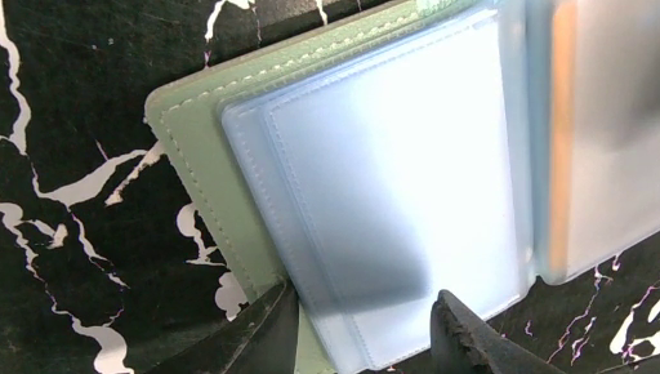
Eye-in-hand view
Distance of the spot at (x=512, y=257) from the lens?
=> About 16 cm.
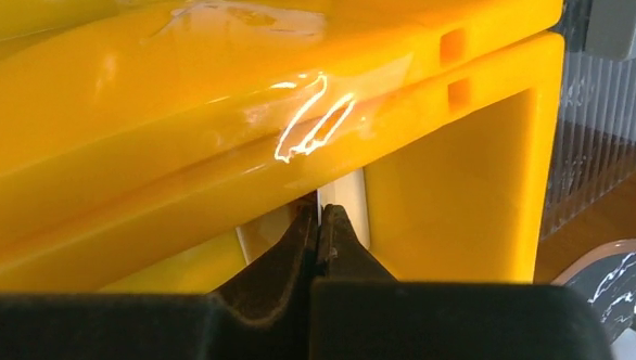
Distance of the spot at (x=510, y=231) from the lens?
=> About 13 cm.
